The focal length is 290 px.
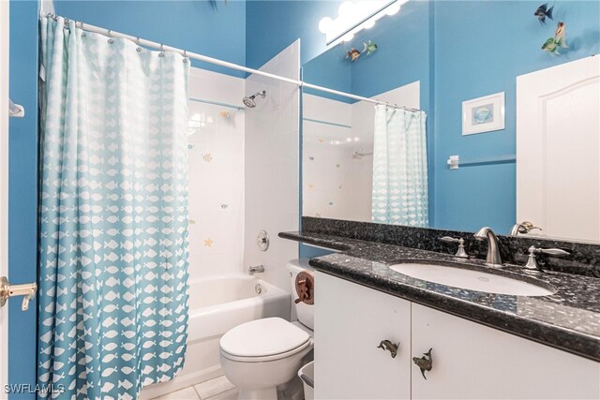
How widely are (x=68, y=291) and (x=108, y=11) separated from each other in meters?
1.97

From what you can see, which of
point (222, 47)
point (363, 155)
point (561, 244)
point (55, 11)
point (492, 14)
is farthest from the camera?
point (222, 47)

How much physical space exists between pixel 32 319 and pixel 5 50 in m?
1.06

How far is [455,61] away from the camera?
3.76ft

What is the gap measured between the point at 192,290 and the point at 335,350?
171cm

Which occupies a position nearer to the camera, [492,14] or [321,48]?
[492,14]

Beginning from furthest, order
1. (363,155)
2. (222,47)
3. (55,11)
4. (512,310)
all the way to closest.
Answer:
(222,47), (55,11), (363,155), (512,310)

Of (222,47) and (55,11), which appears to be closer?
(55,11)

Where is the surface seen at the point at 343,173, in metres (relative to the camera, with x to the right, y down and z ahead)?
(0.25, -0.15, 1.71)

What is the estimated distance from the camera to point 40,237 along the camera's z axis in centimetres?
125

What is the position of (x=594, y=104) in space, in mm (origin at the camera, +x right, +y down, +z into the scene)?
(818, -265, 812)

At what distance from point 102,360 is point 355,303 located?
4.17 ft

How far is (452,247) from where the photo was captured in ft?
3.56

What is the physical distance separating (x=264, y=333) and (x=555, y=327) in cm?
124

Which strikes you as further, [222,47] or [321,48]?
[222,47]

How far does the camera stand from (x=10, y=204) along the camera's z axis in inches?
36.7

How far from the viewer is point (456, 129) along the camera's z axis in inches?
44.8

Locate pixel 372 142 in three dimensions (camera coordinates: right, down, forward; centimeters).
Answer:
(38, -30, 154)

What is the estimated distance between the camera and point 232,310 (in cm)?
175

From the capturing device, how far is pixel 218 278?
2.44m

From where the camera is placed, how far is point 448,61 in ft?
3.84

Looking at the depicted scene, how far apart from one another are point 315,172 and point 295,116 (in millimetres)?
421

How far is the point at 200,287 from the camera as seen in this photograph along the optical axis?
92.4 inches
